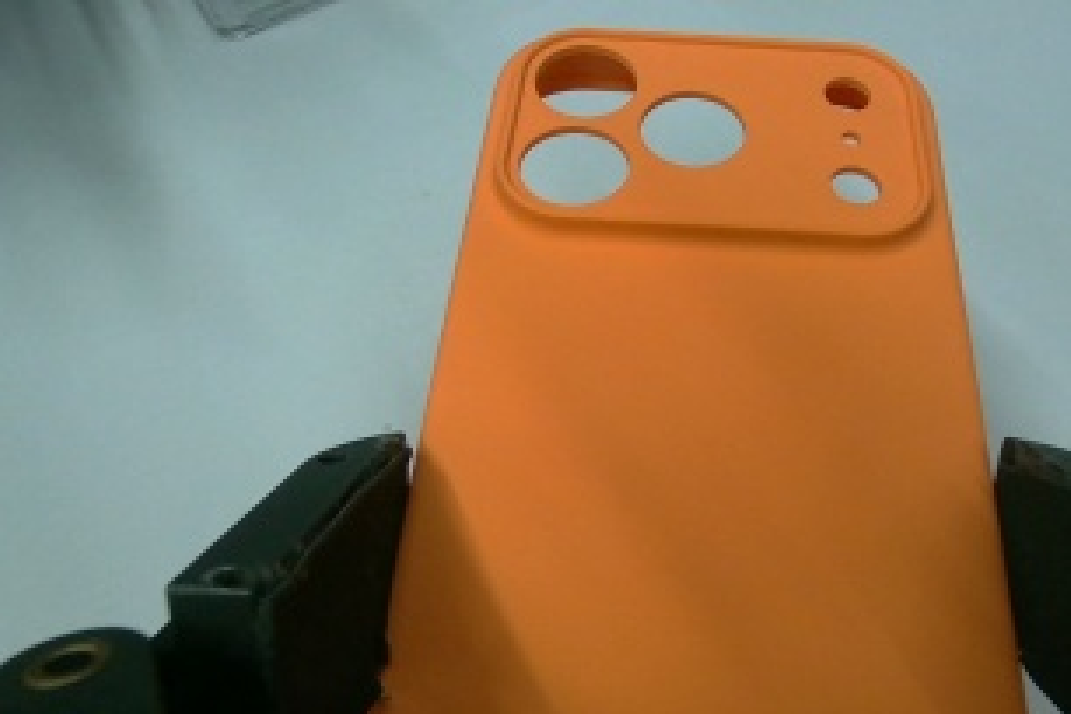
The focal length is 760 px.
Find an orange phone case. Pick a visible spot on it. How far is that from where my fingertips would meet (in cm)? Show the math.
Where the fingertips would meet: pixel (682, 464), depth ≈ 11.2 cm
Orange phone case: pixel (701, 631), depth ≈ 7.7 cm
Forward = object depth − fingertip depth = 7.7 − 11.2 = -3.5 cm
Right of the fingertips ≈ -0.1 cm
Down from the fingertips ≈ 1.5 cm
Total distance = √(forward² + right² + down²) = √((-3.5)² + (-0.1)² + 1.5²) = 3.8 cm
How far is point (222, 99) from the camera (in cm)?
24.0
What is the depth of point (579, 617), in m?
0.078
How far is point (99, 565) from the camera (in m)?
0.171
